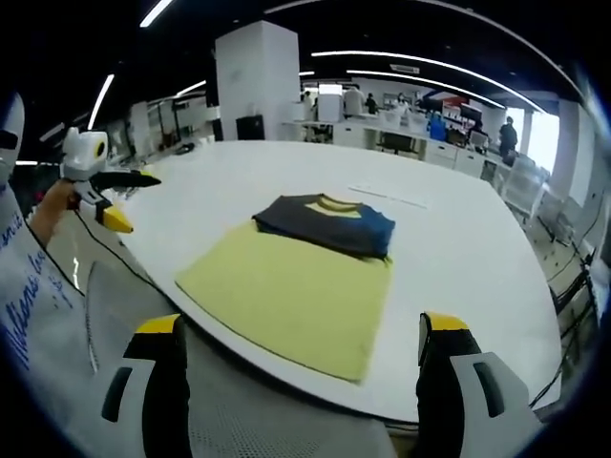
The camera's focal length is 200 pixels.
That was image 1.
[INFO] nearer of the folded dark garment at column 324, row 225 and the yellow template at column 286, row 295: the yellow template
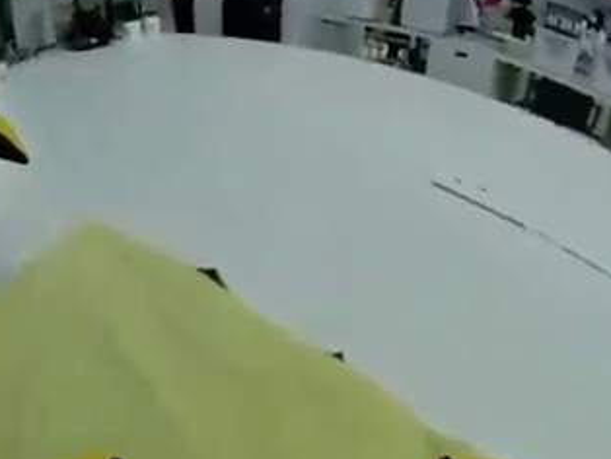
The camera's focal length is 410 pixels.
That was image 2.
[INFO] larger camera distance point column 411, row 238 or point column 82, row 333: point column 411, row 238
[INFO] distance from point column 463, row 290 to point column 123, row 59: 114.9cm
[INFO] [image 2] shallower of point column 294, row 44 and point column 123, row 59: point column 123, row 59
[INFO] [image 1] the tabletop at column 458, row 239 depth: 40.7cm
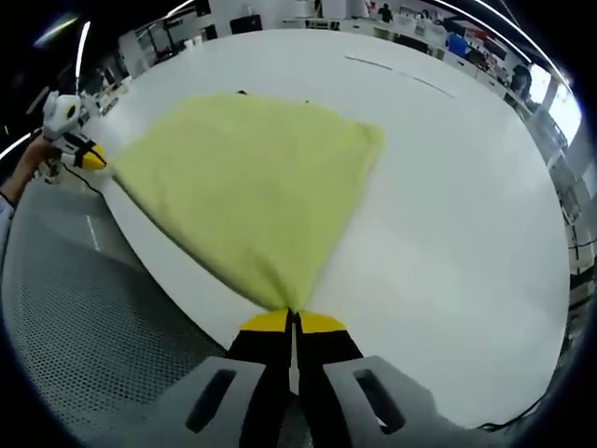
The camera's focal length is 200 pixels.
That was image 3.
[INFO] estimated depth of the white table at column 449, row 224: 14.0cm
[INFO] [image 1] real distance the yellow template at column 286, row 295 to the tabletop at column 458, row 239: 44.6cm
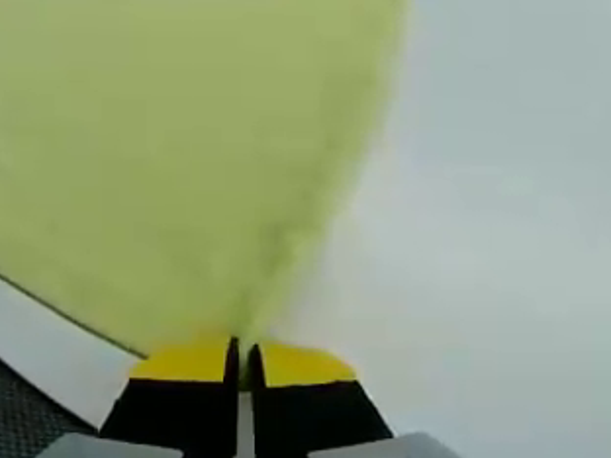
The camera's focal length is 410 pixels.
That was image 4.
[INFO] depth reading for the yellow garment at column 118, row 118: 15.2cm
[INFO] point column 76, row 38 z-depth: 16.5cm
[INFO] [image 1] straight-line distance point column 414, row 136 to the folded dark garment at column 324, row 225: 216.4cm
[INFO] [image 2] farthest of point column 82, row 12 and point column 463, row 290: point column 82, row 12
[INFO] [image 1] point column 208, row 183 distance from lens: 74.9cm
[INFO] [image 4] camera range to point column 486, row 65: 17.7cm
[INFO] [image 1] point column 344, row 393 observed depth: 18.6cm
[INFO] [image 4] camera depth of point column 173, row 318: 13.1cm
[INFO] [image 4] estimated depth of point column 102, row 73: 15.9cm
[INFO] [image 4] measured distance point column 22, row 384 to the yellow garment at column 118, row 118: 11.7cm
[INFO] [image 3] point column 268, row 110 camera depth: 22.5cm
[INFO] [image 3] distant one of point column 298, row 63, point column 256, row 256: point column 298, row 63
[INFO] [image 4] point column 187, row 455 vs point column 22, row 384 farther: point column 22, row 384
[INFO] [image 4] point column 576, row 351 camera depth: 13.6cm
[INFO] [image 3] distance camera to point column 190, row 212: 15.8cm
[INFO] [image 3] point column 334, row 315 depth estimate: 11.9cm
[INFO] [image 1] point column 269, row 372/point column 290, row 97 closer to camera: point column 269, row 372
